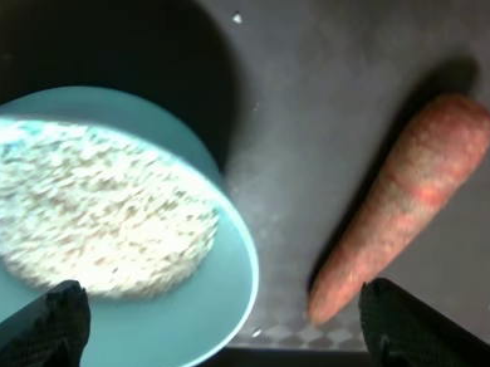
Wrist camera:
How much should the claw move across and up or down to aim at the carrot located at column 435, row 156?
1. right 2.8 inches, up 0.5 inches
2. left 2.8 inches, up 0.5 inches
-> 1.
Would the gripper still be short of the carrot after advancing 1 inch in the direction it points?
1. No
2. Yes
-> 2.
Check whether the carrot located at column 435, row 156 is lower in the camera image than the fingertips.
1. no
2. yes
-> 1.
